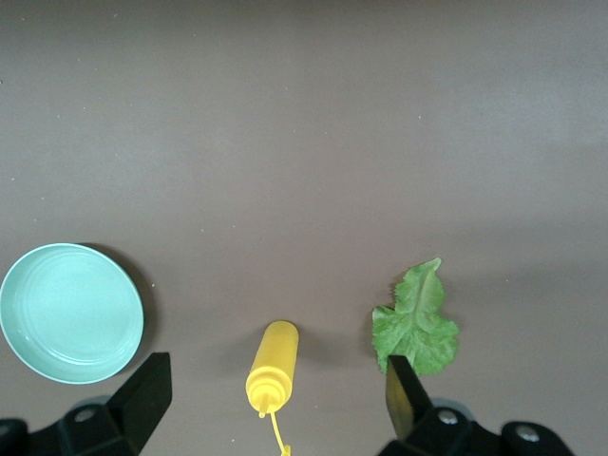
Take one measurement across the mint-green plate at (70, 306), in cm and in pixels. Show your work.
Actual size ≈ 19.7 cm
Edge pixels: (71, 244), (71, 383)
Size in pixels = 383 − 244 = 139 px
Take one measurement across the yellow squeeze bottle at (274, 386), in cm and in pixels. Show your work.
Actual size ≈ 4.6 cm
Edge pixels: (246, 385), (291, 388)
Size in pixels = √((291 − 246)² + (388 − 385)²) = 45 px
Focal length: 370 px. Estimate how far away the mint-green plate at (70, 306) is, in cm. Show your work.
Depth = focal length × actual size ÷ size in pixels = 370 × 19.7 ÷ 139 = 52.4 cm
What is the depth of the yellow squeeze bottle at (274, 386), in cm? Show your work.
Depth = focal length × actual size ÷ size in pixels = 370 × 4.6 ÷ 45 = 37.8 cm
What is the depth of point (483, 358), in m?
0.502
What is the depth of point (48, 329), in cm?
51.6
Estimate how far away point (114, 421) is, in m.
0.110
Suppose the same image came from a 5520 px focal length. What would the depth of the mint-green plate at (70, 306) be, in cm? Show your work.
Depth = focal length × actual size ÷ size in pixels = 5520 × 19.7 ÷ 139 = 782.3 cm
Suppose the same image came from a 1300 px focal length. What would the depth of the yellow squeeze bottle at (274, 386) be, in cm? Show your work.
Depth = focal length × actual size ÷ size in pixels = 1300 × 4.6 ÷ 45 = 132.9 cm
